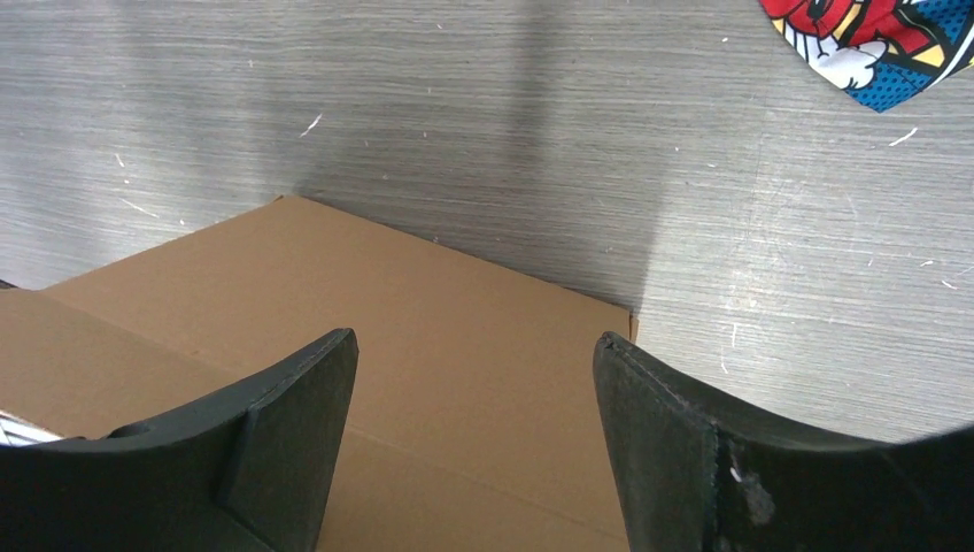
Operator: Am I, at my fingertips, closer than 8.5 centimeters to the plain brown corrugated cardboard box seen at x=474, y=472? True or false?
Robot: true
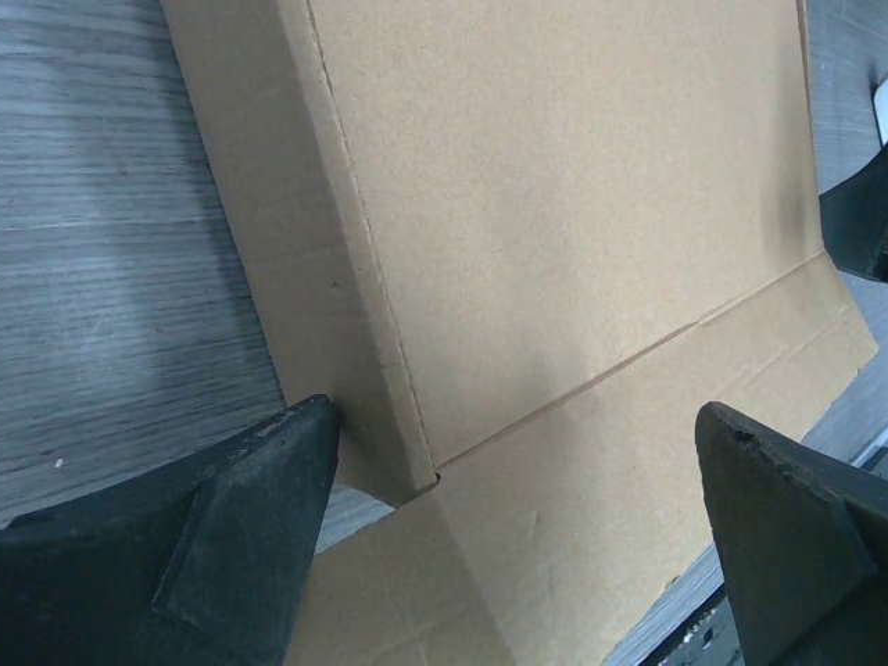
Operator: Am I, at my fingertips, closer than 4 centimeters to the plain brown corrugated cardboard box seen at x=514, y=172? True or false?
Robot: false
